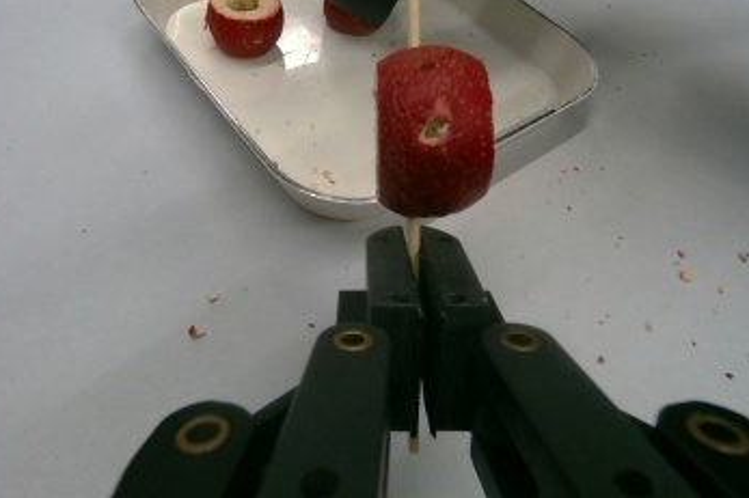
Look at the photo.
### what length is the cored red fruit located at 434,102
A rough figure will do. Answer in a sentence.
From one end to the other, the cored red fruit located at 434,102 is roughly 3 centimetres.

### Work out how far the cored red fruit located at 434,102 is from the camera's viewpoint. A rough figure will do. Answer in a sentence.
The cored red fruit located at 434,102 appears at a camera distance of 7 centimetres.

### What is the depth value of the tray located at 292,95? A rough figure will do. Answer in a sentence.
The distance from the camera to the tray located at 292,95 comes out to 18 centimetres.

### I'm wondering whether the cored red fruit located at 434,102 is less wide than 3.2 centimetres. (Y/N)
Y

